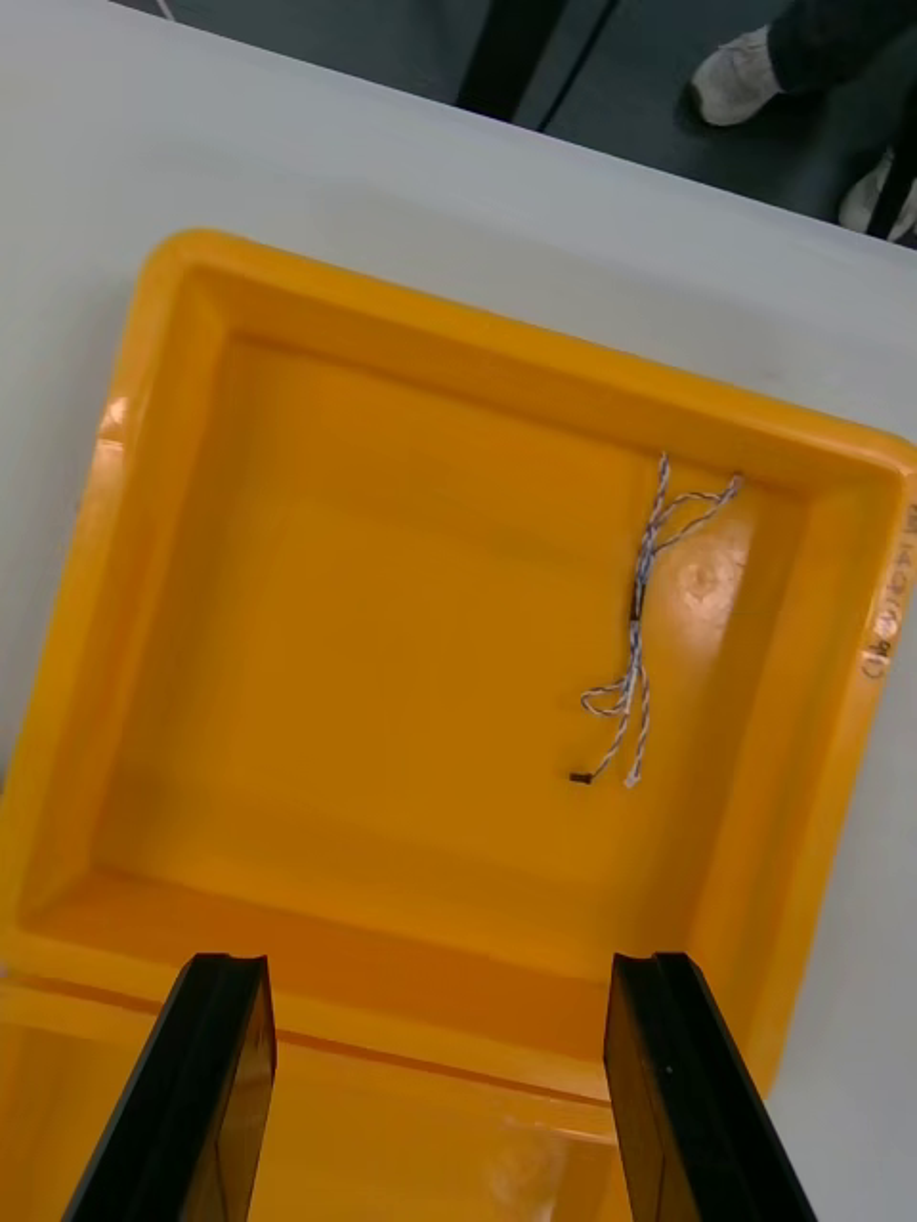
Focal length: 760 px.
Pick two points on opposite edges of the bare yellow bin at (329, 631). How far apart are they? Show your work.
Real size ≈ 33.9 cm
Opposite edges: (62, 588), (850, 791)
Apparent size = √((850 − 62)² + (791 − 588)²) = 814 px
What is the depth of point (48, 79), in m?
0.351
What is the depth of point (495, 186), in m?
0.369
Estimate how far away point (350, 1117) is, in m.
0.373
